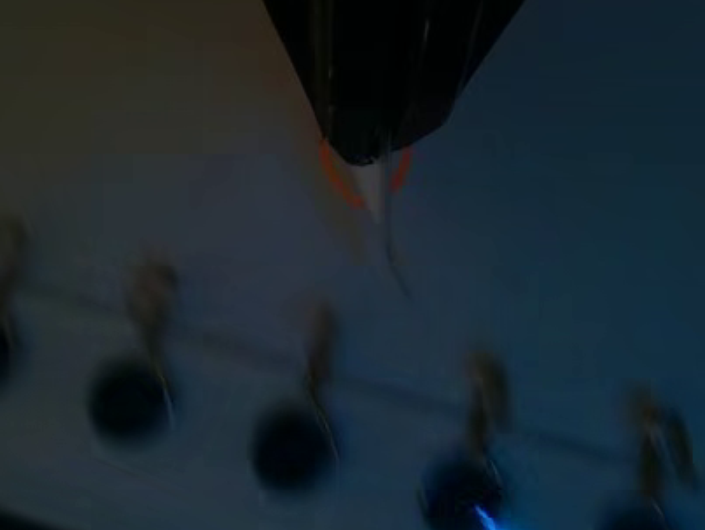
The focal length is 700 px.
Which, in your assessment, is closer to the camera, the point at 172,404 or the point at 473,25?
the point at 473,25

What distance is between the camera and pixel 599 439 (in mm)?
172

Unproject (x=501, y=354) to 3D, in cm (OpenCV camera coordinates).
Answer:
(3.7, 2.2, 17.4)

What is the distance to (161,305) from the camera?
176 mm

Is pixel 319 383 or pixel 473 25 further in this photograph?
pixel 319 383

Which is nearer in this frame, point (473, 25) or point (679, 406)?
point (473, 25)

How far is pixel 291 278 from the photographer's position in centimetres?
17.6

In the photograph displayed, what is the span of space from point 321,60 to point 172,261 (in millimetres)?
110

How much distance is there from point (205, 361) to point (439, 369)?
2.31 inches

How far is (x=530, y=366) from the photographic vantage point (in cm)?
17.4

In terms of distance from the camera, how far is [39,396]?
174 millimetres

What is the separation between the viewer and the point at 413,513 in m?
0.171

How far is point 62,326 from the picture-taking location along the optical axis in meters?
0.176

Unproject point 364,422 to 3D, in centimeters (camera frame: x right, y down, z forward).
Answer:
(0.3, 3.9, 17.3)

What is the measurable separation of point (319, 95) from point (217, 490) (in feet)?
0.398

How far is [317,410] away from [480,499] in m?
0.045

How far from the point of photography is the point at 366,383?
0.569 feet

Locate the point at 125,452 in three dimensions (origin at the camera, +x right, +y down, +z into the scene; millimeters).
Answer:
(-57, 47, 173)

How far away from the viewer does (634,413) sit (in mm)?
173

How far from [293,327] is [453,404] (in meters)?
0.044
